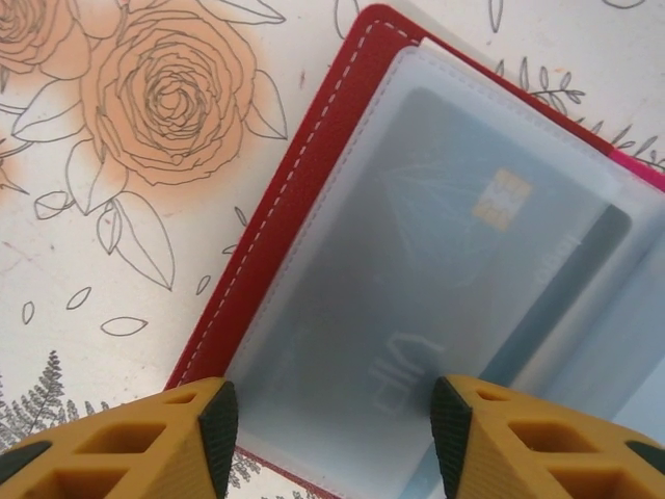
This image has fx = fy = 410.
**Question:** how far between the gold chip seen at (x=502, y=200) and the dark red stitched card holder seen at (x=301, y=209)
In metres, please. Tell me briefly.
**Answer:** That's roughly 0.044 metres.

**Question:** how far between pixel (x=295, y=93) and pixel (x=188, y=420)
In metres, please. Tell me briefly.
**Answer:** That's roughly 0.069 metres.

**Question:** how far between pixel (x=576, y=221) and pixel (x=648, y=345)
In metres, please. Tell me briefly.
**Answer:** That's roughly 0.032 metres.

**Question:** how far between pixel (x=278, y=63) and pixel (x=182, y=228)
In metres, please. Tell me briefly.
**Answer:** That's roughly 0.044 metres.

